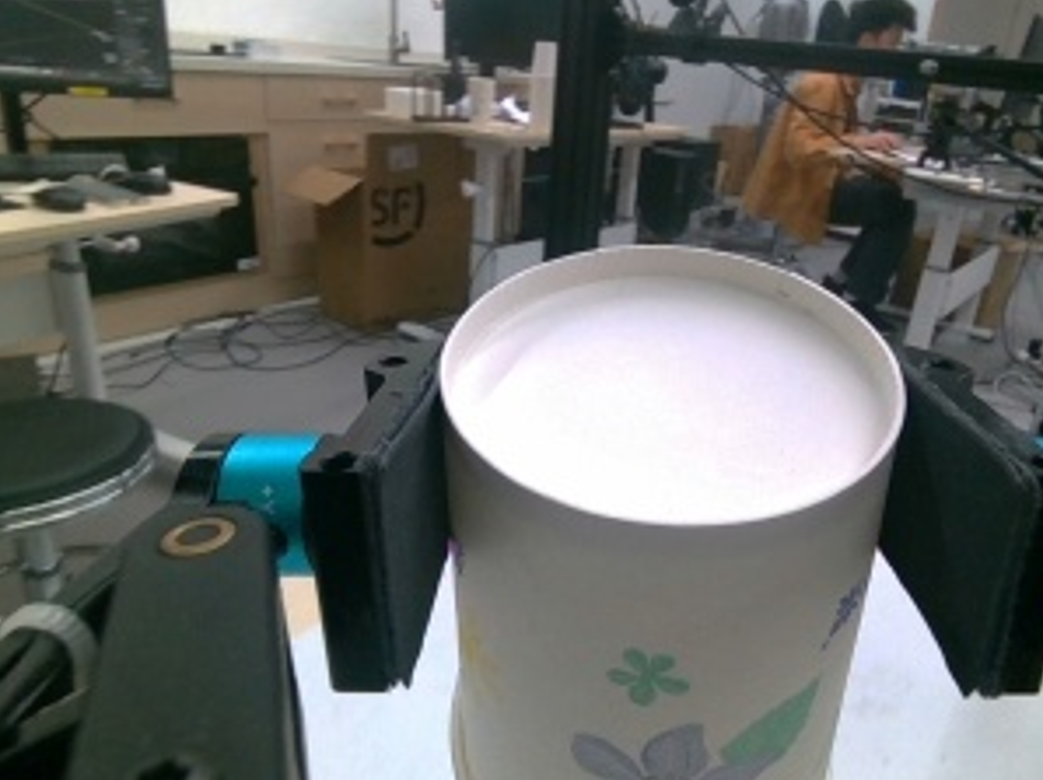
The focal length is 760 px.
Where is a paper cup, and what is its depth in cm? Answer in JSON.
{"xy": [677, 396], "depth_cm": 9.6}
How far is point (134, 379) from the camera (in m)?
2.118
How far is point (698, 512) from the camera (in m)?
0.080
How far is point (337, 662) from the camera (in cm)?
8.1
